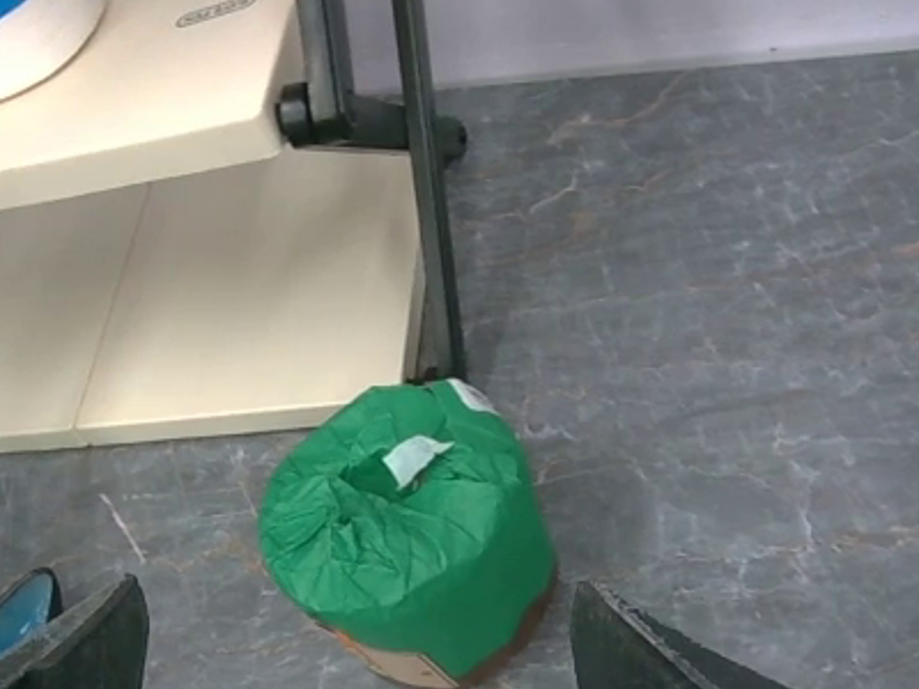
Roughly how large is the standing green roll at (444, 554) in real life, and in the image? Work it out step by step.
True size ≈ 13.5 cm
Opposite edges: (317, 427), (520, 630)
Size in the image = sqrt((520 - 317)^2 + (630 - 427)^2) = 287 px
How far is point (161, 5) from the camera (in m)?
0.432
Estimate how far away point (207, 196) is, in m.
0.675
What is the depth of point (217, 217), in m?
0.660
